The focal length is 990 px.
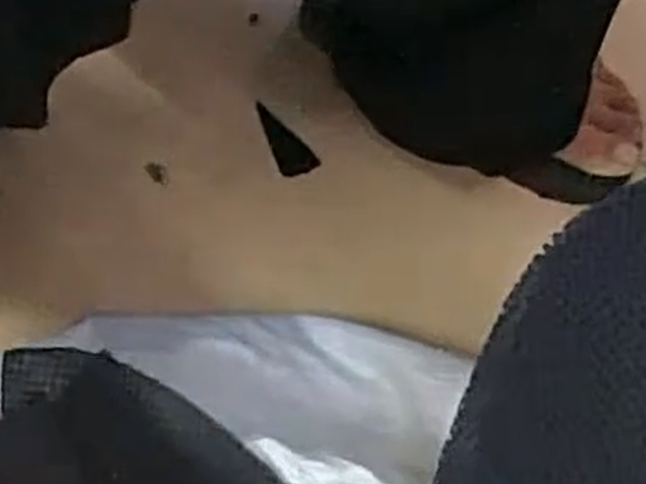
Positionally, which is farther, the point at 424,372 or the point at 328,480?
the point at 424,372

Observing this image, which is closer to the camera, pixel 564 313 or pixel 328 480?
pixel 564 313

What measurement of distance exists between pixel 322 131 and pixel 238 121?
56 millimetres

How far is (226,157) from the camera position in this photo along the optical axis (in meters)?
0.638

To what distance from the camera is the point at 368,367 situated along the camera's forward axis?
54.0cm

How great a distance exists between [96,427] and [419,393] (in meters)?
0.157

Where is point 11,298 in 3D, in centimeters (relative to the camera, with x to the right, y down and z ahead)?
(-17.7, 3.2, 56.3)

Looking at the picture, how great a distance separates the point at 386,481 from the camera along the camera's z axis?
0.419 metres

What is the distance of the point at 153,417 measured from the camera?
0.443 meters

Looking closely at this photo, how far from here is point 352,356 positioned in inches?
21.32

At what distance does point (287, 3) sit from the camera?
689mm

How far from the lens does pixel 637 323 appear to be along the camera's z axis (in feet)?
0.962

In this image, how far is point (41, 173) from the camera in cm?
59.2

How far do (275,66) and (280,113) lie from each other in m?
0.041

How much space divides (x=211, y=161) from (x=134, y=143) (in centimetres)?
5.0

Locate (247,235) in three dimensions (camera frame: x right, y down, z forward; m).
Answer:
(-0.047, -0.004, 0.618)

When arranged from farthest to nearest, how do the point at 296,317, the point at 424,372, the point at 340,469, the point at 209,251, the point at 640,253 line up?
the point at 209,251, the point at 296,317, the point at 424,372, the point at 340,469, the point at 640,253

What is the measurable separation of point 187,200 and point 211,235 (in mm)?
27

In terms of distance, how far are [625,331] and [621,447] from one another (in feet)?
0.108

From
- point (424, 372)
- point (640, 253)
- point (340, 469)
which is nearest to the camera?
point (640, 253)

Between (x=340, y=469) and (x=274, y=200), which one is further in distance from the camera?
(x=274, y=200)

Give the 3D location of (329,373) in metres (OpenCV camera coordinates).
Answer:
(0.003, 0.068, 0.532)

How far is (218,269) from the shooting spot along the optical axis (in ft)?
1.985
